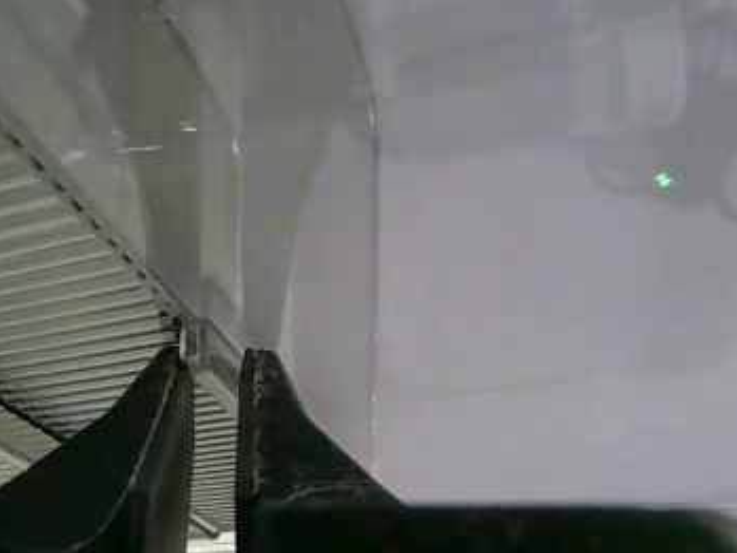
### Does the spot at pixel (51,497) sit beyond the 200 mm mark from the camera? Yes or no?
No

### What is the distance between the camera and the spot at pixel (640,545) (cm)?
3.5

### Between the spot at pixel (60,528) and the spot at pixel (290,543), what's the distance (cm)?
3.7

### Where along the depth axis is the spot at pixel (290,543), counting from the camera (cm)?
3.9

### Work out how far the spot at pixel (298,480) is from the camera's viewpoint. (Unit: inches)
3.4

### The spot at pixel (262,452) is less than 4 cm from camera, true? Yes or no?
No

